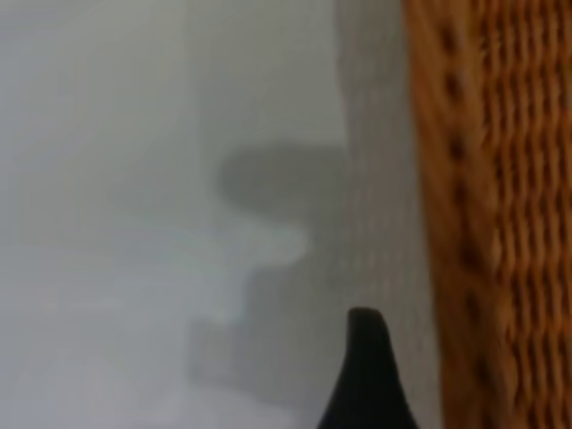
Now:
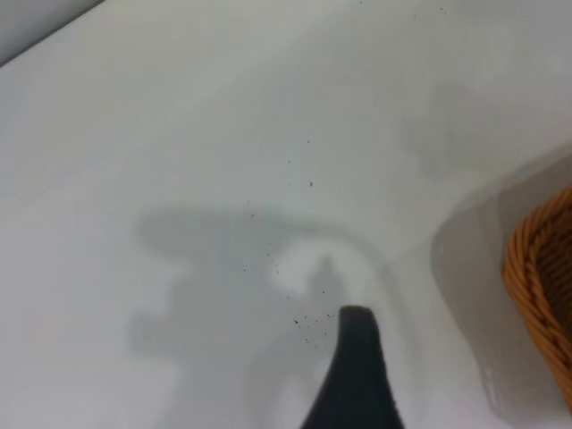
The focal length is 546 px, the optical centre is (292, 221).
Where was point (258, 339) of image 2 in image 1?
[288, 378]
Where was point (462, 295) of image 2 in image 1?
out of view
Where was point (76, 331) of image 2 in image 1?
[22, 306]
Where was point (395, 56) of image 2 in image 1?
out of view
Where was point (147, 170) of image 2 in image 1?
[166, 81]
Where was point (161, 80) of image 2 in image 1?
out of view
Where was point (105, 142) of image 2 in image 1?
[112, 28]
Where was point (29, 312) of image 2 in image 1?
out of view
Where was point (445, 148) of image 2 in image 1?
out of view
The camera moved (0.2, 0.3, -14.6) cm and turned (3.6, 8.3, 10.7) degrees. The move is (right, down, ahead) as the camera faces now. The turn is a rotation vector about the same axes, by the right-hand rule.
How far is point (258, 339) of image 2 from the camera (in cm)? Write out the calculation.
Same point in image 1: (288, 378)
Lens distortion: small
Corrected for the turn = (288, 378) rotated by (-3.6, -8.3, -10.7) degrees = (241, 423)
Disparity in y = 423 - 339 = 84 px
Pixels from centre = 423 - 221 = 202 px
Depth = (focal length · move down - pixels from centre · move ahead) / disparity = (546 · 0.3 - 202 · (-14.6)) / 84 = (163.8 - (-2949.2)) / 84 = 3113 / 84 = 37.1 cm
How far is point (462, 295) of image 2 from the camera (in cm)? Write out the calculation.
Same point in image 1: out of view, so can't triangulate
Depth ≈ 38.7 cm
